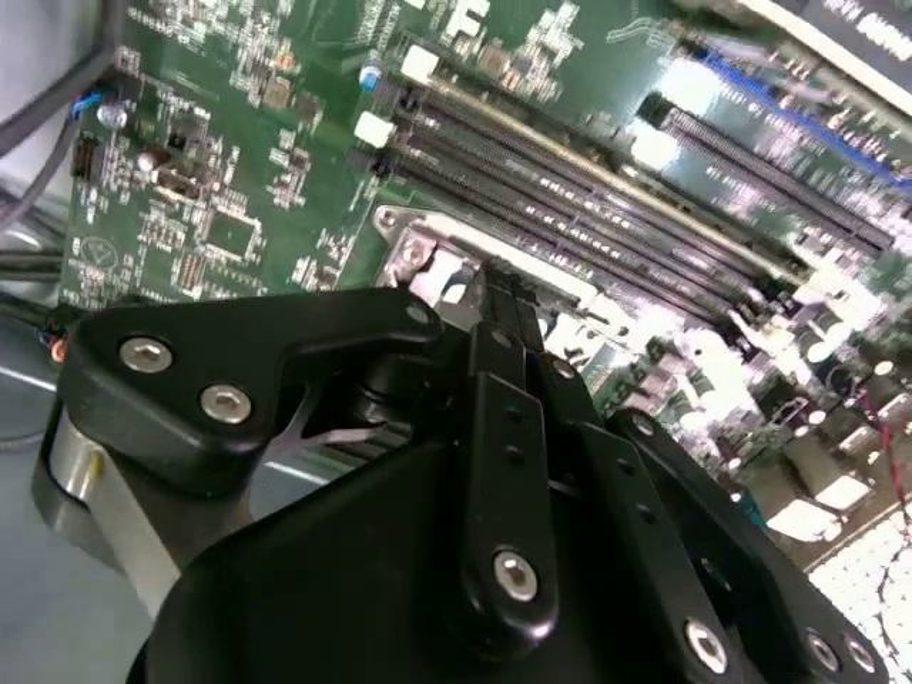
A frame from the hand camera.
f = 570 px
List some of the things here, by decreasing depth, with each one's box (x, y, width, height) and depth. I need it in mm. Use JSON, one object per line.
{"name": "black cable", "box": [0, 268, 60, 16], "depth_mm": 211}
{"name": "black cable", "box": [0, 251, 63, 18], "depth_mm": 208}
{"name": "black cable", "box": [0, 187, 66, 57], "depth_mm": 203}
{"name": "red wire", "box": [50, 338, 17, 25], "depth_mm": 194}
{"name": "red wire", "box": [861, 390, 51, 154], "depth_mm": 192}
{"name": "green motherboard", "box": [61, 0, 851, 348], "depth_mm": 178}
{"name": "black cable", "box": [0, 0, 127, 158], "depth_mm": 142}
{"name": "black cable", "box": [0, 117, 78, 117], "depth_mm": 141}

